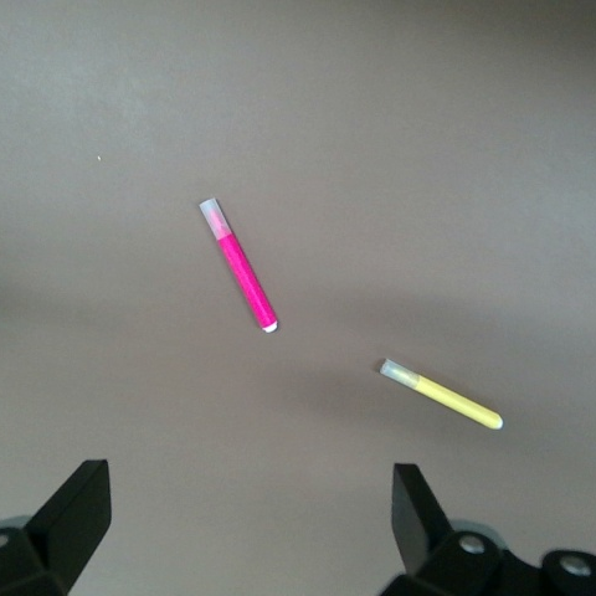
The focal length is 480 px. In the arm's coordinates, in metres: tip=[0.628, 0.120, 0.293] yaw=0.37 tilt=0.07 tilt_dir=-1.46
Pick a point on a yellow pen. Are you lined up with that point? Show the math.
Yellow pen: at (441, 395)
Spot straight below the gripper: (279, 305)
Error right in the picture ≈ 0.155 m
Error up in the picture ≈ -0.088 m
Picture right, in the arm's axes = (cos(yaw), sin(yaw)) = (cos(0.37), sin(0.37)) = (0.932, 0.362)
Picture up, in the arm's axes = (-sin(yaw), cos(yaw)) = (-0.362, 0.932)
Move = error right × picture right + error up × picture up = 0.155 × (0.932, 0.362) + (-0.088) × (-0.362, 0.932) = (0.176, -0.026) m
Goal = tip + move = (0.628, 0.120) + (0.176, -0.026) = (0.804, 0.094) m
Distance to move = √(0.176² + (-0.026)²) = 0.178 m
Lined up (within 0.02 m)? 0.178 ≥ 0.02, so no
